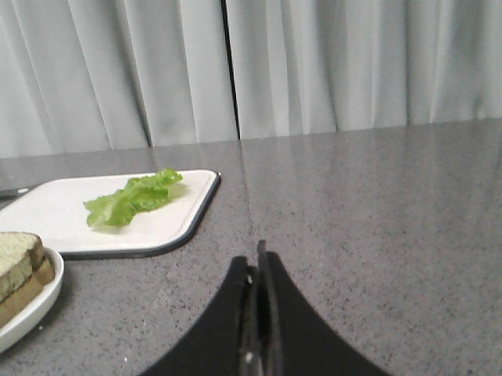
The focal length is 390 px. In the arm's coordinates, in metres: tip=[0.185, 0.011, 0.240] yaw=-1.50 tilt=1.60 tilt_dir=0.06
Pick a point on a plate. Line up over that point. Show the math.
Plate: pixel (28, 317)
Spot straight below the gripper: below the image
Error right in the image ≈ -0.192 m
Error up in the image ≈ 0.150 m
Image right, in the arm's axes = (cos(yaw), sin(yaw)) = (cos(-1.50), sin(-1.50)) = (0.071, -0.997)
Image up, in the arm's axes = (-sin(yaw), cos(yaw)) = (0.997, 0.071)
Move = error right * image right + error up * image up = -0.192 * (0.071, -0.997) + 0.150 * (0.997, 0.071) = (0.136, 0.202) m
Goal = tip + move = (0.185, 0.011) + (0.136, 0.202) = (0.321, 0.213) m
Length of the move = sqrt(0.136^2 + 0.202^2) = 0.244 m
Lined up already (within 0.02 m)? 0.244 >= 0.02, so no
